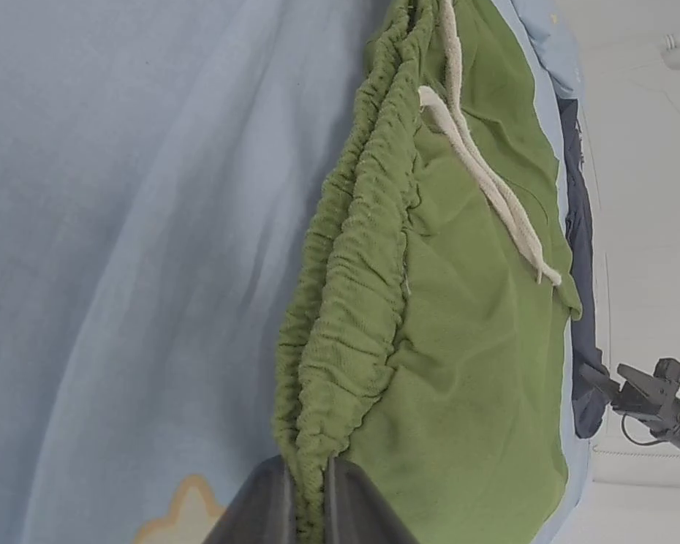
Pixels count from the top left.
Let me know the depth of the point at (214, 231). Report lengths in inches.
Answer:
The camera is 3.7 in from the point at (214, 231).
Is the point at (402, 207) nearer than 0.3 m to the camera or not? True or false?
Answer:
true
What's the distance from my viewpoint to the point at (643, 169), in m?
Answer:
About 0.953 m from the camera.
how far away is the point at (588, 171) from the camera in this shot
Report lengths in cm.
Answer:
Depth: 107.5 cm.
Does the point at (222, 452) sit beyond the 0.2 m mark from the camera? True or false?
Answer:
false
